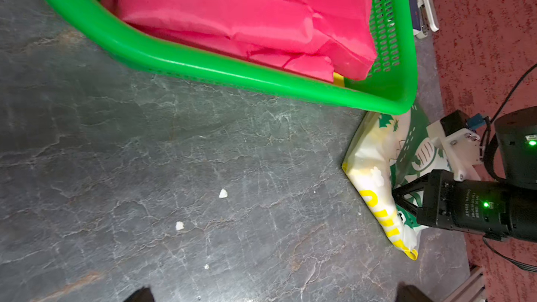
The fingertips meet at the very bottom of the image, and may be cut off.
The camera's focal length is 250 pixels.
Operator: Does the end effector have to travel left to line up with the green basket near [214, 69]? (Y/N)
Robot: Y
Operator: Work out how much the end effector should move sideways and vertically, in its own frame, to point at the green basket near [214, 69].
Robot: 37 mm left, 63 mm up
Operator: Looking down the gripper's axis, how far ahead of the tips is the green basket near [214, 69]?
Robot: 98 mm
